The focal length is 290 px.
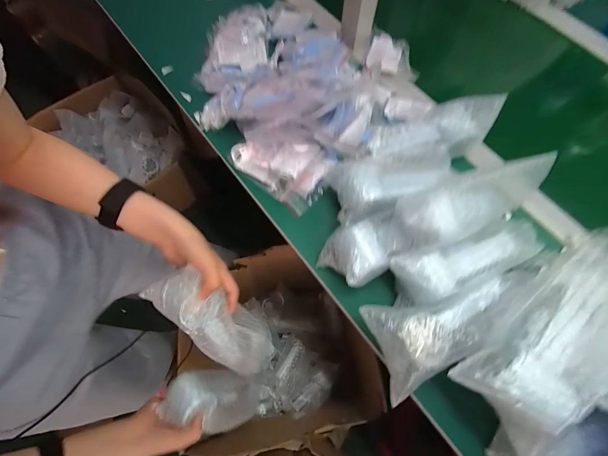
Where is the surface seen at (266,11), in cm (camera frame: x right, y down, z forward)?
(-7.2, -41.4, 54.5)

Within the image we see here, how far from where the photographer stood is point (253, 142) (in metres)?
0.43

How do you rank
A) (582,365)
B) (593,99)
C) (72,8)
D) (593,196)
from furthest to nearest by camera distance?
(72,8)
(593,196)
(593,99)
(582,365)

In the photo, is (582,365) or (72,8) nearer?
(582,365)

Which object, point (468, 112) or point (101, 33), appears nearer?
point (468, 112)

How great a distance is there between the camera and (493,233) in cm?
37.5

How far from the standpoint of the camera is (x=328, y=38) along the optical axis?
500mm

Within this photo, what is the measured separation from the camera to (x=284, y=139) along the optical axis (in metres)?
0.41

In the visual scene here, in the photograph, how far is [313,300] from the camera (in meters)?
1.07

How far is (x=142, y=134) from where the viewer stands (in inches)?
40.15

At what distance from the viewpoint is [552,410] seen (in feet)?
0.76

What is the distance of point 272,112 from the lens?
1.370ft

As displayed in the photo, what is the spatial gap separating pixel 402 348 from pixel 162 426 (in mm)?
359

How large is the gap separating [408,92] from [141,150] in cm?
89.2

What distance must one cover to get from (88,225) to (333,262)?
41.5 centimetres

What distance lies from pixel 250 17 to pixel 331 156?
32.0 cm

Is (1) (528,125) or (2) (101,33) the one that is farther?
(2) (101,33)

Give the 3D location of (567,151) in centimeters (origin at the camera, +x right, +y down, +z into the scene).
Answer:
(63.1, -18.3, 68.3)

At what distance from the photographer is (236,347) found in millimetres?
396

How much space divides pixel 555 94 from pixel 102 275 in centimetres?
102.7

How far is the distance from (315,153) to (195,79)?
258 millimetres

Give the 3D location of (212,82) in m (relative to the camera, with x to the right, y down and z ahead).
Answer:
(-0.156, -0.246, 0.482)

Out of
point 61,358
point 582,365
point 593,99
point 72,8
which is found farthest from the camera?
point 72,8
